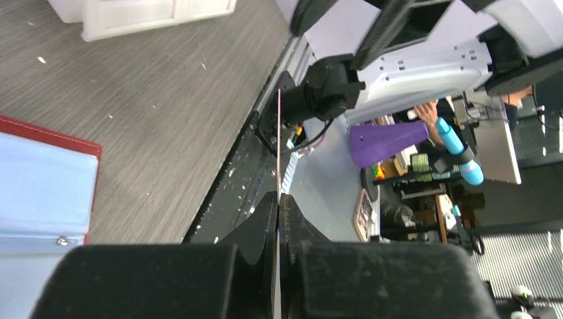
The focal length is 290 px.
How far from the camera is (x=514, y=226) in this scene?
3.83 metres

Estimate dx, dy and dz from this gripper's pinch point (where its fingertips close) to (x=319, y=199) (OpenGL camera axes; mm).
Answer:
(80, -60, -430)

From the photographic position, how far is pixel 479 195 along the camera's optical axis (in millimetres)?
4164

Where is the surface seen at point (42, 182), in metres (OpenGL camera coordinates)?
(-0.167, -0.016, -0.199)

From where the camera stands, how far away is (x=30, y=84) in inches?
8.41

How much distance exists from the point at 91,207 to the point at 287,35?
21.98 inches

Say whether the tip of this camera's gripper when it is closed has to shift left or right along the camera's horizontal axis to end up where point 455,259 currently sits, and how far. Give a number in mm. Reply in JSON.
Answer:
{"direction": "right", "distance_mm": 23}

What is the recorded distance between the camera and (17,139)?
192mm

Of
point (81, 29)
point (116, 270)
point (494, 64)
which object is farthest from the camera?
point (494, 64)

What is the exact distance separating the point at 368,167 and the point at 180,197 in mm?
674

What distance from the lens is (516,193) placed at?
13.099 feet

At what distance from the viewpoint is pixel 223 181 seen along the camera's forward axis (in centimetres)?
36.2

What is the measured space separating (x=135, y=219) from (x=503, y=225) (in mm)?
4893

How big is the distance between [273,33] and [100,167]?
1.511 ft

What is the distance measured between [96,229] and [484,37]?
0.54 meters

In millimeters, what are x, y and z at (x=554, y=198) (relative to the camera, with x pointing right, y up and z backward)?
(3644, -509, -3784)

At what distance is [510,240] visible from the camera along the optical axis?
3768 millimetres

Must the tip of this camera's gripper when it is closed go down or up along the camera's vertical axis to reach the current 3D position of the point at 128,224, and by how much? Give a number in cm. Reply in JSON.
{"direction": "down", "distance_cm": 3.8}

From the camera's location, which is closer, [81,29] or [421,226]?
[81,29]

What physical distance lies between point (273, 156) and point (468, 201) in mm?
4682

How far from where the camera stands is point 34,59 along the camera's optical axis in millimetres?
220

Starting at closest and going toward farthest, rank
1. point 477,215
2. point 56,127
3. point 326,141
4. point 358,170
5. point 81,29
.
point 56,127
point 81,29
point 326,141
point 358,170
point 477,215

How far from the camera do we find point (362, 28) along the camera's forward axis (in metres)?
0.68

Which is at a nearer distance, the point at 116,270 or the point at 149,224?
the point at 116,270

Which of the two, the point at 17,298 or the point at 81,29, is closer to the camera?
the point at 17,298

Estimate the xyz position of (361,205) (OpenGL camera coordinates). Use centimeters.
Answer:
(21.4, -12.2, -76.5)

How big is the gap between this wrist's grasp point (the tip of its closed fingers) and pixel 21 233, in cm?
17.0
